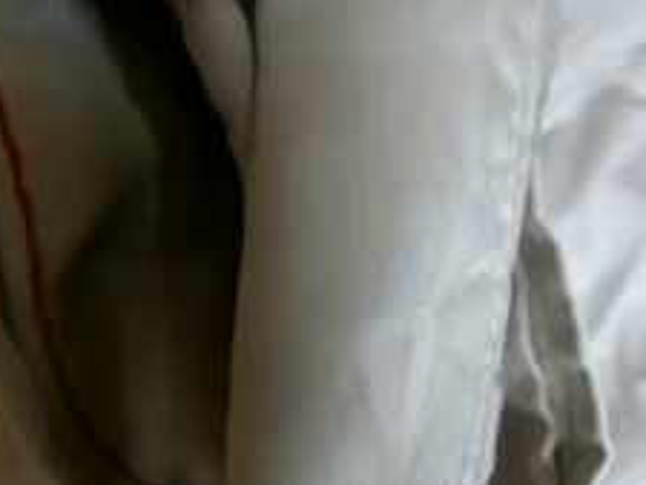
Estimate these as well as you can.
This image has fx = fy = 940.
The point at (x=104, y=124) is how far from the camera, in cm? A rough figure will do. approximately 23 cm
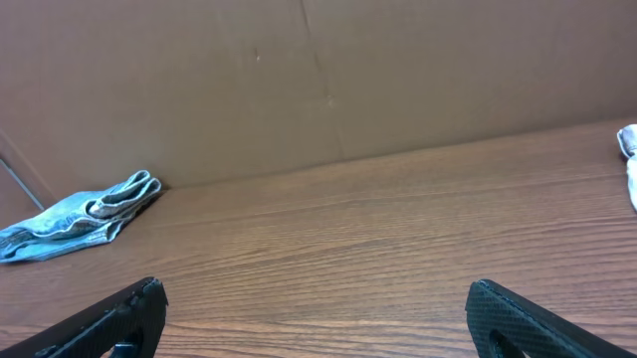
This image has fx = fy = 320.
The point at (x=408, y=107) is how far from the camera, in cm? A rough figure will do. approximately 57 cm
